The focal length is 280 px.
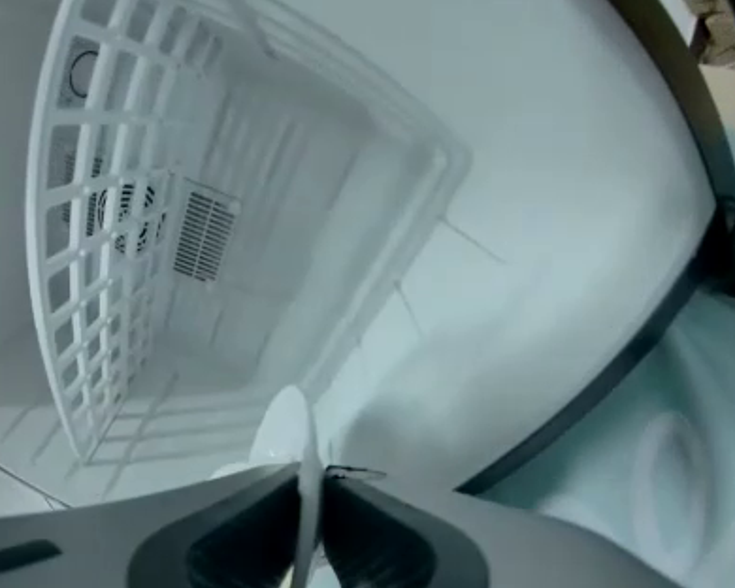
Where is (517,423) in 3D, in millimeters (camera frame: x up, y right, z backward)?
(-49, 61, -102)

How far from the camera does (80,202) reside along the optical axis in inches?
3.51

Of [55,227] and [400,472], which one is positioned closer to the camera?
[400,472]

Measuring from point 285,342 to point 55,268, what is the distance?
0.236 m

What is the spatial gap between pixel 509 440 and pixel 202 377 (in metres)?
0.329

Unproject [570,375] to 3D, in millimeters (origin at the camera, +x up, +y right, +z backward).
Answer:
(-28, 75, -94)

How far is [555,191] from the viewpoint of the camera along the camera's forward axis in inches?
4.85

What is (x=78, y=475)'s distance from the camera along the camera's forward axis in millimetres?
138

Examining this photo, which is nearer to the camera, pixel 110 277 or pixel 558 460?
pixel 558 460

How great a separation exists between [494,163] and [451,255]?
2.43 inches

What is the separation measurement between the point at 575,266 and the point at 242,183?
23.9cm

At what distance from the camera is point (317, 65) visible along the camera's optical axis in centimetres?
14.8

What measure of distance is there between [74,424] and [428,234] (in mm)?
313

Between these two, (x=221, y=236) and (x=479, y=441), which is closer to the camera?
(x=479, y=441)

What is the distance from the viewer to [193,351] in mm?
299

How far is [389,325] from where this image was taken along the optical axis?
0.220 meters

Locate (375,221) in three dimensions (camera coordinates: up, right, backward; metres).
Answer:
(0.065, 0.008, -0.254)

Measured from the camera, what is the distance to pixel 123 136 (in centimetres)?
10.1

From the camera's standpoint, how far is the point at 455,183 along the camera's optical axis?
207 mm

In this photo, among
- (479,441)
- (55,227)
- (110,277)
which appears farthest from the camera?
(55,227)

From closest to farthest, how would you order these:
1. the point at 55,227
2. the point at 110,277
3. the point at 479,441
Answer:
1. the point at 479,441
2. the point at 110,277
3. the point at 55,227

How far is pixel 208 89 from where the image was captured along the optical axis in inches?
7.18

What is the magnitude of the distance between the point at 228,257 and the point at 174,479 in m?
0.226
